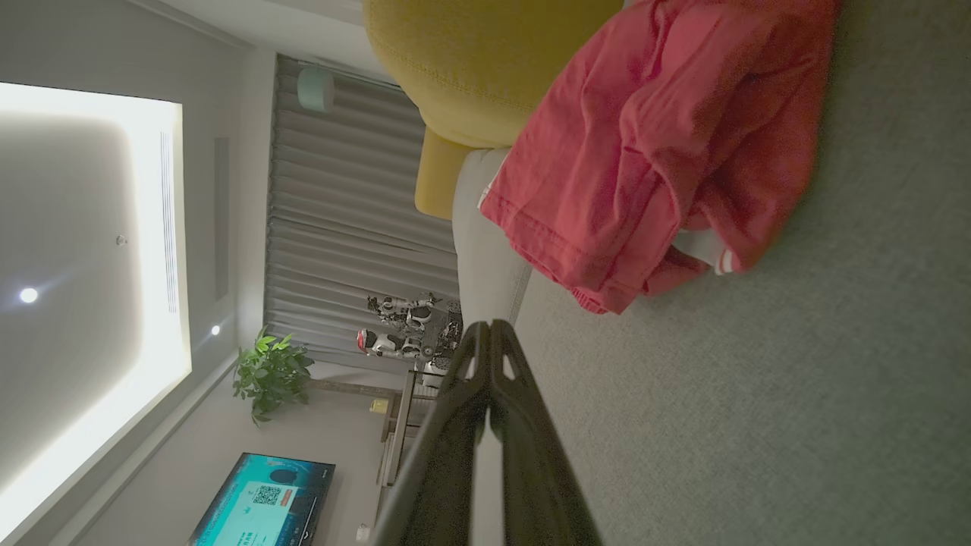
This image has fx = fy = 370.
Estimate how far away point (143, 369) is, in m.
2.79
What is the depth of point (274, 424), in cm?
333.7
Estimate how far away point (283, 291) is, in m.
4.02
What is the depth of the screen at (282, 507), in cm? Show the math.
Actual size ~ 72.7 cm
Opposite edges: (214, 498), (320, 512)
Apparent size = sqrt((320 - 214)**2 + (512 - 498)**2) = 107 px
Depth = focal length * actual size / apparent size = 370 * 72.7 / 107 = 251.4 cm
